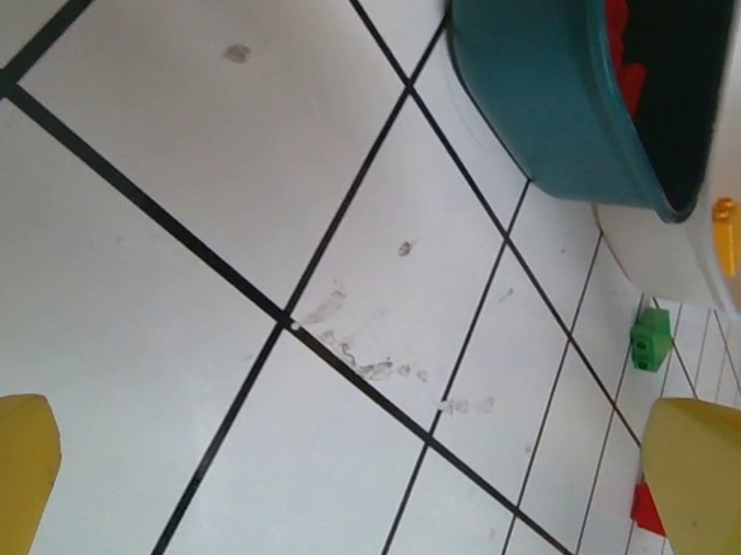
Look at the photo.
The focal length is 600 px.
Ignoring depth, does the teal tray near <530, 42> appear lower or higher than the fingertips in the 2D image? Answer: higher
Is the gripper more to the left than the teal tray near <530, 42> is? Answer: yep
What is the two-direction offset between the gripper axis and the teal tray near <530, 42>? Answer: 0.065 m to the right / 0.031 m up
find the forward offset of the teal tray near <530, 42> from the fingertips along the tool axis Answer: approximately 0.146 m
